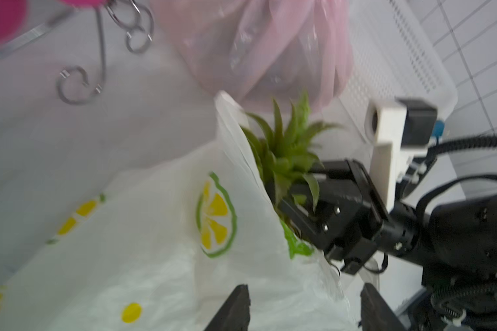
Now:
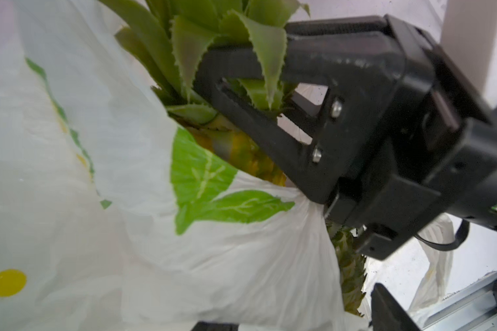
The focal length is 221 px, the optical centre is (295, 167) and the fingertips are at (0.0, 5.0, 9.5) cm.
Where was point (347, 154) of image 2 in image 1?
[339, 228]
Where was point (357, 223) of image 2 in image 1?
[344, 258]
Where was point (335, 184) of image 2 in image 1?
[333, 241]
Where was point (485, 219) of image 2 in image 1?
[392, 252]
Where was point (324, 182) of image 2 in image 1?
[326, 240]
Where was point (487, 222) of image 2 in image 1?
[393, 253]
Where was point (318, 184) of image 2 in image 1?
[323, 241]
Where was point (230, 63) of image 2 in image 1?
[296, 188]
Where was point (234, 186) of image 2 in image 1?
[297, 241]
